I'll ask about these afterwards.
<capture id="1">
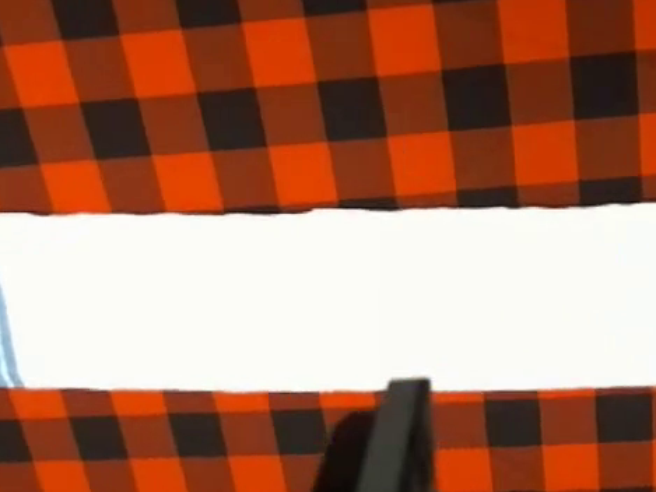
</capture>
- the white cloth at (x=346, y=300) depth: 0.728 metres
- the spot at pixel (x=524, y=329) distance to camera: 0.701 metres
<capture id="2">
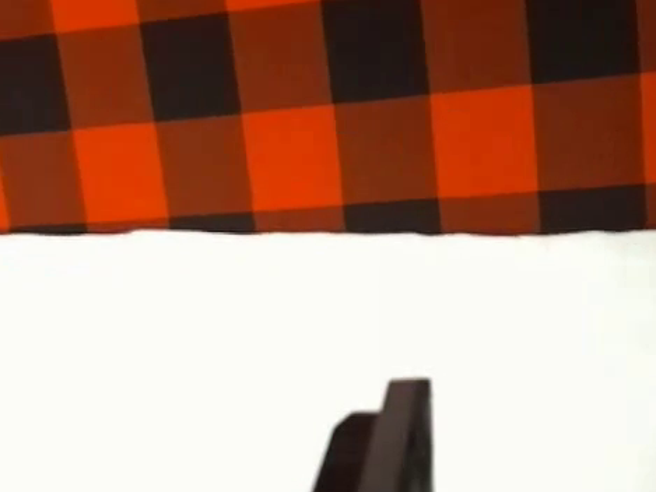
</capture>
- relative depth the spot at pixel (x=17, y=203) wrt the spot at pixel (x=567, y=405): 0.088 metres
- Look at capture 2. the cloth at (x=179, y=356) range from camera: 0.466 metres
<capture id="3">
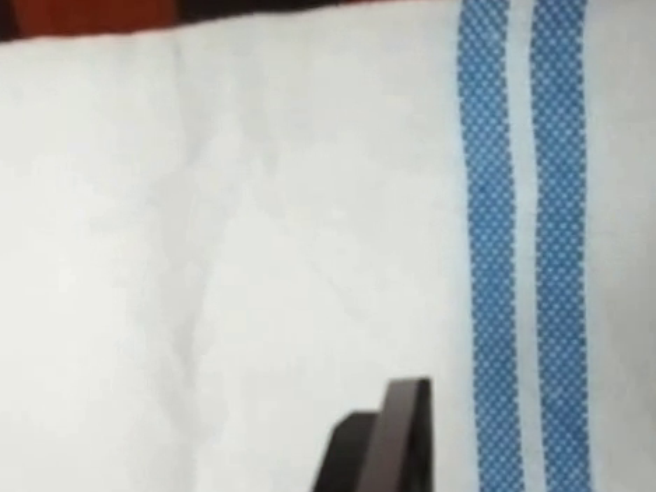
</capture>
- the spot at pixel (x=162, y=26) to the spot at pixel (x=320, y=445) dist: 0.098 metres
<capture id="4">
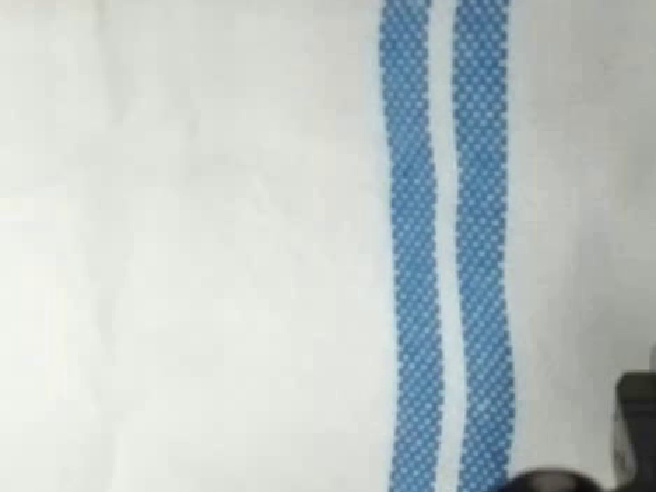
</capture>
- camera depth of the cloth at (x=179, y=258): 0.222 metres
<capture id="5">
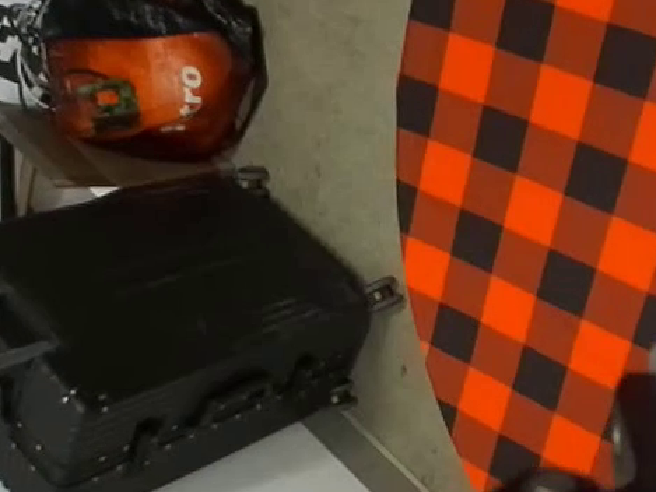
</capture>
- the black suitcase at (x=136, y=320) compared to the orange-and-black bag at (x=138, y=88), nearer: the black suitcase
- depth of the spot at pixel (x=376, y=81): 1.793 metres
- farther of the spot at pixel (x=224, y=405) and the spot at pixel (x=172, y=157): the spot at pixel (x=172, y=157)
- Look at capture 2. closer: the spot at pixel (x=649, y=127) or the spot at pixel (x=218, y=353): the spot at pixel (x=649, y=127)
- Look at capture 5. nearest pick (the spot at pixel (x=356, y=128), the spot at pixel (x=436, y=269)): the spot at pixel (x=436, y=269)
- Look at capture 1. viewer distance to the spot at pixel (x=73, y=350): 0.803 metres
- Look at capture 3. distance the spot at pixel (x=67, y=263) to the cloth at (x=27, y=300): 0.016 metres
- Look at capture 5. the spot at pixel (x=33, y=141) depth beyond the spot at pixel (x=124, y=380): 0.404 metres
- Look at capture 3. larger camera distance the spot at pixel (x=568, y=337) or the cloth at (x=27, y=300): the cloth at (x=27, y=300)
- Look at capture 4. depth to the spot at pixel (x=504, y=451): 0.199 metres
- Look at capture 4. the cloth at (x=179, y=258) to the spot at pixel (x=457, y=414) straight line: 0.067 metres
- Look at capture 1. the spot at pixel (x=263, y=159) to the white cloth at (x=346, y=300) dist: 0.113 metres
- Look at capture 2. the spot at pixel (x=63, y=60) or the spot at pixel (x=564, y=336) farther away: the spot at pixel (x=63, y=60)
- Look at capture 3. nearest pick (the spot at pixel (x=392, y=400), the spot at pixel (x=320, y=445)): the spot at pixel (x=392, y=400)
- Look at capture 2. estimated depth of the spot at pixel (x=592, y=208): 0.380 metres
